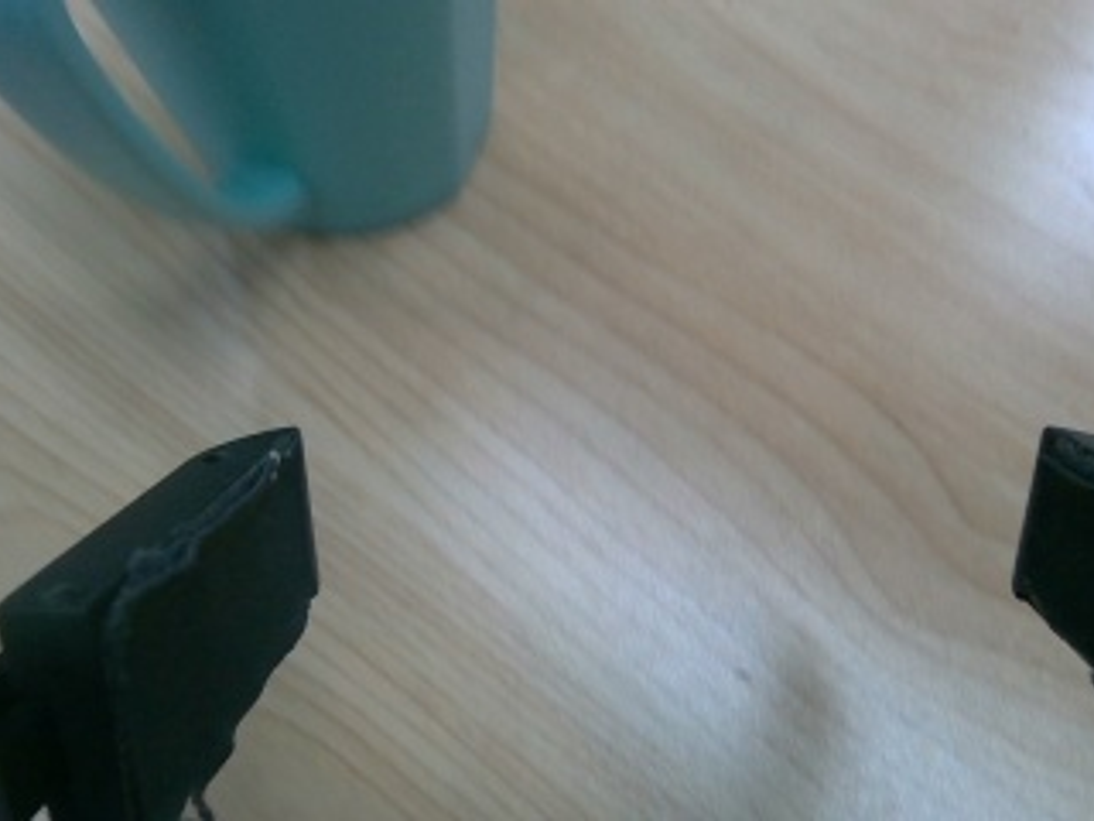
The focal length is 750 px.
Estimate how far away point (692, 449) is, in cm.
15.4
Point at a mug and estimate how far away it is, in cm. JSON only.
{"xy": [309, 104], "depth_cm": 14.8}
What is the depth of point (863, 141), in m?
0.202
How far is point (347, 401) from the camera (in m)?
0.155
